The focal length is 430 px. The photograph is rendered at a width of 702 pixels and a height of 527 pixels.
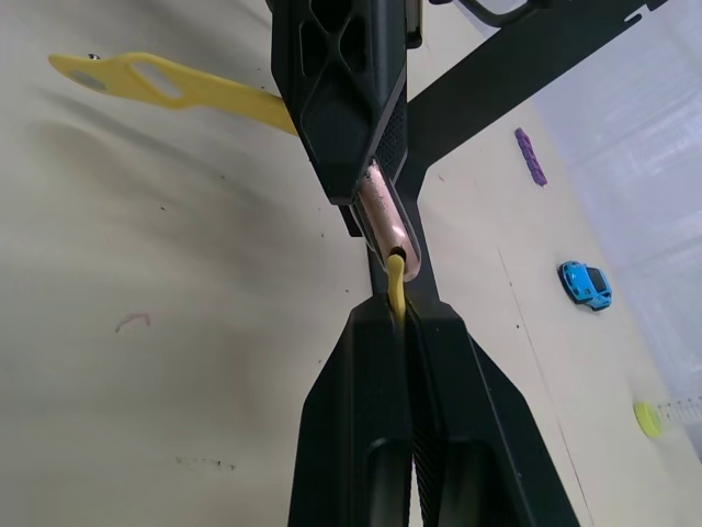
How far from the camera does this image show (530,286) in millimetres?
381

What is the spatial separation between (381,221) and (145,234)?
86 mm

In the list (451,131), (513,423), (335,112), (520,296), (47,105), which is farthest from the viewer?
(520,296)

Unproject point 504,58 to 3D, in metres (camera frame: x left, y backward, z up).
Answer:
(-0.075, -0.214, 0.103)

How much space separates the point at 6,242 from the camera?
11.0 cm

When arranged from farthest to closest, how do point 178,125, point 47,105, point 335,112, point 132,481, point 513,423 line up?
point 178,125 → point 47,105 → point 132,481 → point 335,112 → point 513,423

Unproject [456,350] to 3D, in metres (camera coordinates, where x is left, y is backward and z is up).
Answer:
(-0.017, -0.070, -0.014)

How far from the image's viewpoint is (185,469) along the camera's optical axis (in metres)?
0.117

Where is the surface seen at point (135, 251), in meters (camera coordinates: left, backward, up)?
(0.069, -0.134, 0.004)

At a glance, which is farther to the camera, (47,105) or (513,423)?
(47,105)

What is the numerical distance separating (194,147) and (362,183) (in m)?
0.104

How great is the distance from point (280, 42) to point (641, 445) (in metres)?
0.474

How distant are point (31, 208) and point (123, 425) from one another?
0.215 feet

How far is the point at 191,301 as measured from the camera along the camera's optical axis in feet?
0.458

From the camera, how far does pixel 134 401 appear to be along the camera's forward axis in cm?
11.5

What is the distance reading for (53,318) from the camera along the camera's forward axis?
11.0 cm

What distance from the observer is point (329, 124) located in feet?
0.285

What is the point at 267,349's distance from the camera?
152mm

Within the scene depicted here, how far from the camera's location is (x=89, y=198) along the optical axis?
131mm

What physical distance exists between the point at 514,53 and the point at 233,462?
0.710 feet

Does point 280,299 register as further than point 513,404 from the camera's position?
Yes

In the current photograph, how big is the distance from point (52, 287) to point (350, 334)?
90mm

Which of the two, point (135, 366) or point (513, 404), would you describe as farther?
point (135, 366)
